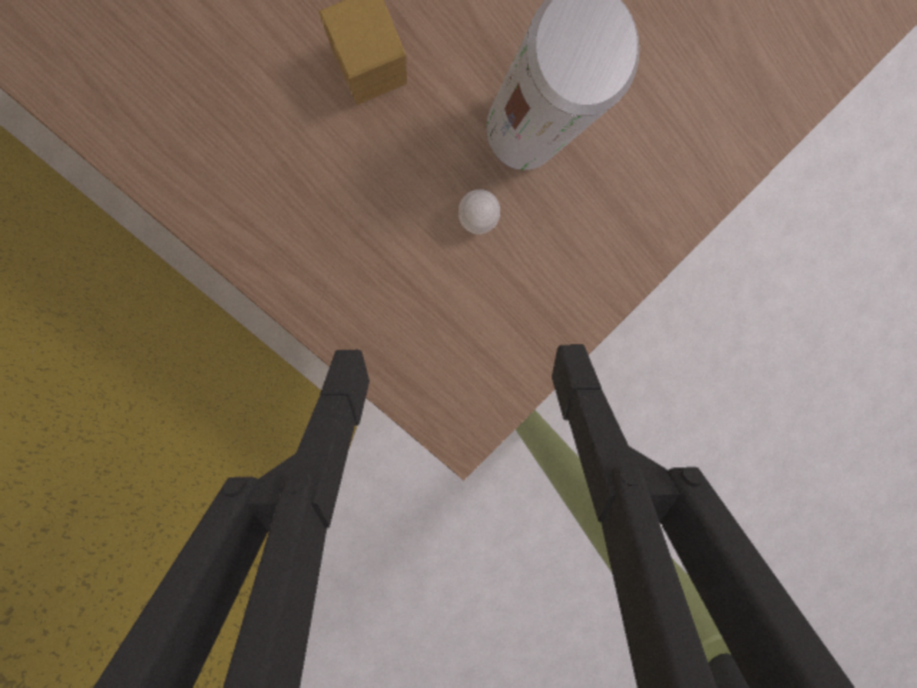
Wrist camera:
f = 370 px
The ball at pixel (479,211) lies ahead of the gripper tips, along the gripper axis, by 7.7 inches.
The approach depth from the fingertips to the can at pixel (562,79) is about 6.0 inches.
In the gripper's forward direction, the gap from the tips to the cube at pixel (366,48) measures 9.2 inches.
